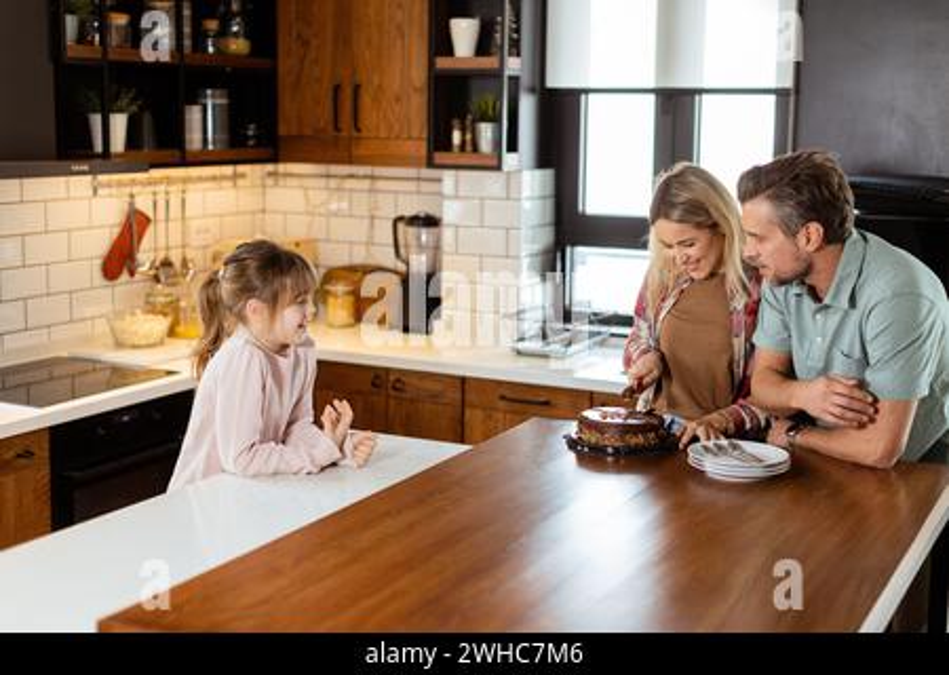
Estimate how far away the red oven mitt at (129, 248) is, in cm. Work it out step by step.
Edge pixels: (136, 207), (113, 281)
Real size ≈ 29.2 cm
Size in pixels = √((136 - 113)² + (281 - 207)²) = 77 px
Focal length ≈ 1320 px
Distance from the camera = focal length · real size / size in pixels = 1320 · 29.2 / 77 = 500.6 cm
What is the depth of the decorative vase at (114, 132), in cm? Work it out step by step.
Edge pixels: (112, 112), (112, 154)
Real size ≈ 14.5 cm
Size in pixels = 154 - 112 = 42 px
Distance from the camera = focal length · real size / size in pixels = 1320 · 14.5 / 42 = 455.7 cm
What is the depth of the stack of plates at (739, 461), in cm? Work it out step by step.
Edge pixels: (686, 460), (791, 460)
Real size ≈ 21.4 cm
Size in pixels = 791 - 686 = 105 px
Distance from the camera = focal length · real size / size in pixels = 1320 · 21.4 / 105 = 269.0 cm
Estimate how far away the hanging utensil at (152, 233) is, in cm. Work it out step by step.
Edge pixels: (155, 191), (146, 275)
Real size ≈ 32.7 cm
Size in pixels = √((155 - 146)² + (275 - 191)²) = 84 px
Distance from the camera = focal length · real size / size in pixels = 1320 · 32.7 / 84 = 513.9 cm
